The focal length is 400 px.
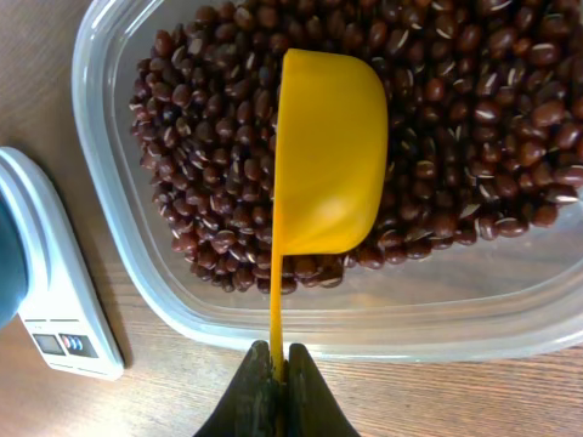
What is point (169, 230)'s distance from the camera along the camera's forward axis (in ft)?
0.487

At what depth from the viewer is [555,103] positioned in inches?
3.67

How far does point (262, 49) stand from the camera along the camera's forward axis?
4.73 inches

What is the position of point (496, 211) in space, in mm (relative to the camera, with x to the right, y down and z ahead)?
(56, -2, 109)

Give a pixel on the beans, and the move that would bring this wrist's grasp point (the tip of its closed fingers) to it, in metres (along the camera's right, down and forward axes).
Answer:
[470,121], offset (0.052, -0.062, 0.017)

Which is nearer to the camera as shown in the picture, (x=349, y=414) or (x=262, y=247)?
(x=262, y=247)

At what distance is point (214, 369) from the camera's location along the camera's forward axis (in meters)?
0.265

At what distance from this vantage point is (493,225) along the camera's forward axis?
10.7 centimetres

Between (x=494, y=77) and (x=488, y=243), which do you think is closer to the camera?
(x=494, y=77)

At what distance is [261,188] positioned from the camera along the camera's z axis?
0.128 metres

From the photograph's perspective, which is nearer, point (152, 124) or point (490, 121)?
point (490, 121)

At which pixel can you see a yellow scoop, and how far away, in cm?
(327, 146), 10.5 cm

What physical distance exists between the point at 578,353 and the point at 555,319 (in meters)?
0.090

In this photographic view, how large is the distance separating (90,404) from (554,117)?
1.592 feet

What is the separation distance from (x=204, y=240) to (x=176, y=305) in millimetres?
25

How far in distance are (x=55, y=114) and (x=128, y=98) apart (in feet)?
0.682

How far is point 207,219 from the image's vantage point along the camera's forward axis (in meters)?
0.138

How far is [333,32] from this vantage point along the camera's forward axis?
0.113 metres

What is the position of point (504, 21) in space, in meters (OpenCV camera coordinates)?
(0.055, -0.051, 0.102)

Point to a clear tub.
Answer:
[107,182]
